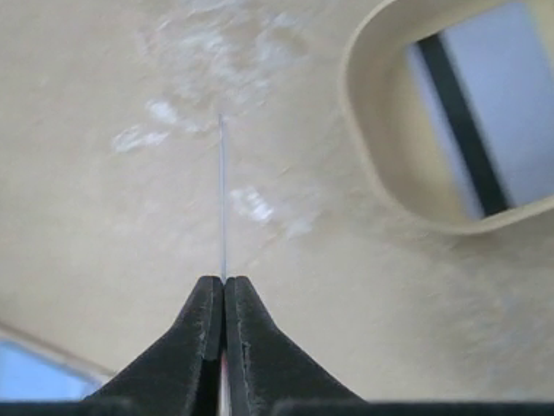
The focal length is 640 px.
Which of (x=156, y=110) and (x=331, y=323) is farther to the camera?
(x=156, y=110)

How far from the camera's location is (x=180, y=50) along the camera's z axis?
0.334m

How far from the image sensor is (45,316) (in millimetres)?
342

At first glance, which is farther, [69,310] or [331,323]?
[69,310]

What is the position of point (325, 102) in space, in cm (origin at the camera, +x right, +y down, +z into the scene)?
(2.3, -5.0, 31.0)

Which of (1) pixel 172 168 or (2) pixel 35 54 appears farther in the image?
(2) pixel 35 54

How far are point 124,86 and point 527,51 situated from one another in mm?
200

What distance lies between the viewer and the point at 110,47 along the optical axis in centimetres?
34.6

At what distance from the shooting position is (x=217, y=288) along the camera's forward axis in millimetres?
132

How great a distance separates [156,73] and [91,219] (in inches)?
3.40

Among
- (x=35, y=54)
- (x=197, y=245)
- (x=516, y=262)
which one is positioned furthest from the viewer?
(x=35, y=54)

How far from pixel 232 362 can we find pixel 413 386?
21.2cm

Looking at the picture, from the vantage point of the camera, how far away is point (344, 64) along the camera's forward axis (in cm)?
27.0

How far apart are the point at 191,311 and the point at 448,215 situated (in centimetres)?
19.6

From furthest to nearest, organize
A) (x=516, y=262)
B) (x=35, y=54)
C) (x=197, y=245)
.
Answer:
(x=35, y=54) → (x=197, y=245) → (x=516, y=262)

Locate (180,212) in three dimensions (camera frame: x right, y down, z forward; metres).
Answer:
(-0.051, 0.002, 0.326)

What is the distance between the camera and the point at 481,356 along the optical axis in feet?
0.919

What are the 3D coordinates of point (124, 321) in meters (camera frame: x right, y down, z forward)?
(-0.081, 0.060, 0.328)

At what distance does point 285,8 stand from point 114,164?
121mm

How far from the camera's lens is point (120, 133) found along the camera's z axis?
33.9 cm

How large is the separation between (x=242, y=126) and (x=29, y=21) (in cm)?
15.0

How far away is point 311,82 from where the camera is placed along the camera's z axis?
0.313 metres

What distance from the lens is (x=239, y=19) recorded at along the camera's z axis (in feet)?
1.069
